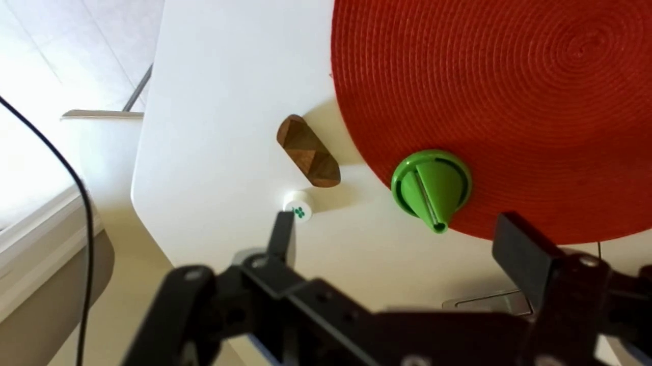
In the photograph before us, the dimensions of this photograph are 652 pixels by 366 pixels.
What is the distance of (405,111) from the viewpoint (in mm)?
317

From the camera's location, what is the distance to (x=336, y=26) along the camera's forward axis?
0.951 ft

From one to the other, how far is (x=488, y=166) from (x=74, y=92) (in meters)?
1.27

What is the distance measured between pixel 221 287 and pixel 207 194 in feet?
0.96

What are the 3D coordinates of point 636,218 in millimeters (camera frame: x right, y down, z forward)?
(278, 31, 337)

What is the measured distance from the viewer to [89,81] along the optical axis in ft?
3.73

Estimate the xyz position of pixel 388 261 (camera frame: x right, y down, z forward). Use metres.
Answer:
(0.065, 0.084, 0.404)

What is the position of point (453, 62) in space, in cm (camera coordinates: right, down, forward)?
(9.8, -9.6, 29.2)

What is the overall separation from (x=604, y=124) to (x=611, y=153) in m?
0.03

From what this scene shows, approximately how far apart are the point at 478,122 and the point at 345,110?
11.2 centimetres

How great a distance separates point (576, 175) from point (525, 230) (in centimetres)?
23.5

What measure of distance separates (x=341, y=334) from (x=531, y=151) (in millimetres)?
301

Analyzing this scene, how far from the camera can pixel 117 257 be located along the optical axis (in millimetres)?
828

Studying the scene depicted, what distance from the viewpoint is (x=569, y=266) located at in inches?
4.47

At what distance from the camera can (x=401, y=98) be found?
312 mm

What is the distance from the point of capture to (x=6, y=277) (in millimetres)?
727

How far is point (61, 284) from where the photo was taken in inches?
31.70

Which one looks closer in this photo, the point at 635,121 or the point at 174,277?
the point at 174,277

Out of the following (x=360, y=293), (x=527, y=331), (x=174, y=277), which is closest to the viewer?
(x=527, y=331)

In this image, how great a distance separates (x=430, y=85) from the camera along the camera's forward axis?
304 millimetres

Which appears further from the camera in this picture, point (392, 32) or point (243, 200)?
point (243, 200)

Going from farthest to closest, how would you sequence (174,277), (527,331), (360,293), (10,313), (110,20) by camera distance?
1. (110,20)
2. (10,313)
3. (360,293)
4. (174,277)
5. (527,331)

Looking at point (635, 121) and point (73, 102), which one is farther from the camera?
point (73, 102)
